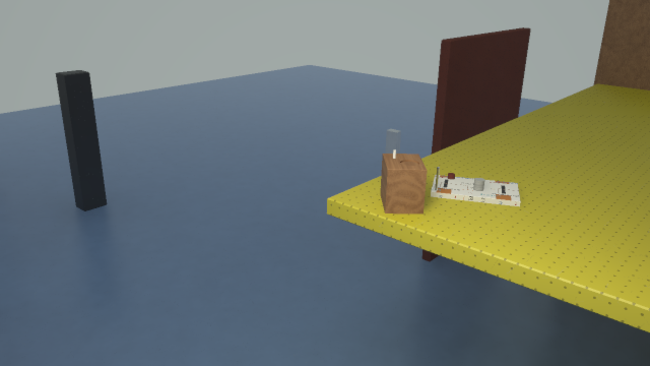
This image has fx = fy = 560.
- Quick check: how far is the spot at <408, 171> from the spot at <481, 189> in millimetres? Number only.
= 167
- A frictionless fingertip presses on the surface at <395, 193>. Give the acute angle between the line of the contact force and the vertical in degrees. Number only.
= 90
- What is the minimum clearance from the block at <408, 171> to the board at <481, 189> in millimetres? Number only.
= 24
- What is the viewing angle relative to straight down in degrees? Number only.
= 69
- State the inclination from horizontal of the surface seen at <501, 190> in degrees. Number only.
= 0
